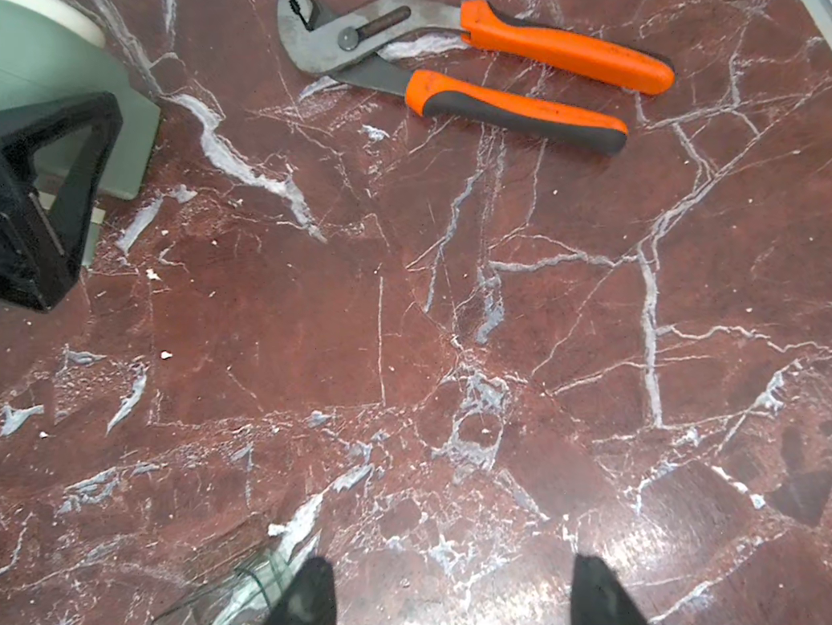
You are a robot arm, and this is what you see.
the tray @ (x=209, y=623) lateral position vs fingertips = Left by 12.1 centimetres.
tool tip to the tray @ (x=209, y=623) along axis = 10.5 centimetres.
